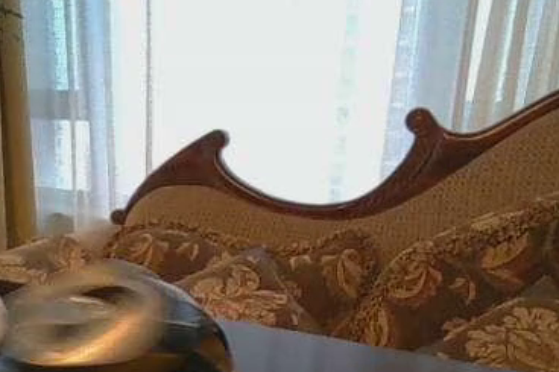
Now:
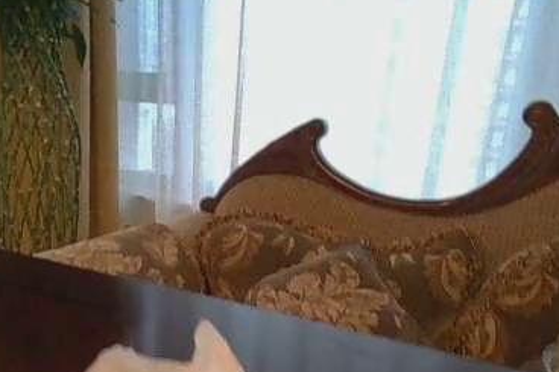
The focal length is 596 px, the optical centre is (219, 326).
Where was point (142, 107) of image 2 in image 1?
[55, 124]
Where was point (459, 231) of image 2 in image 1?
[353, 232]
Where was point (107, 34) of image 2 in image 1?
[15, 52]
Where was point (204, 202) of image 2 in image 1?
[114, 214]
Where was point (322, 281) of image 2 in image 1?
[224, 285]
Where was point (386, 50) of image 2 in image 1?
[286, 65]
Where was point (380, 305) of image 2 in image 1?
[278, 305]
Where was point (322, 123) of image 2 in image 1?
[223, 134]
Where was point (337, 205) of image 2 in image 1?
[242, 212]
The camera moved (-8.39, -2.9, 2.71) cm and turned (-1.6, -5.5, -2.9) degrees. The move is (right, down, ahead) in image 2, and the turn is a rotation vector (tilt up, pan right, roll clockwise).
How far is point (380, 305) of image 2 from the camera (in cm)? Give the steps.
Same point in image 1: (278, 305)
Lens distortion: small
Corrected for the turn = (278, 305) rotated by (1.6, 5.5, 2.9) degrees = (338, 292)
Shift in x = 338 - 380 = -42 px
Pixels from centre = 338 - 219 = 119 px
Depth = (focal length × move right - pixels from centre × move ahead) / shift = (596 × (-8.39) - 119 × 2.71) / (-42) = (-5000.44 - 322.49) / (-42) = -5322.93 / (-42) = 126.7 cm
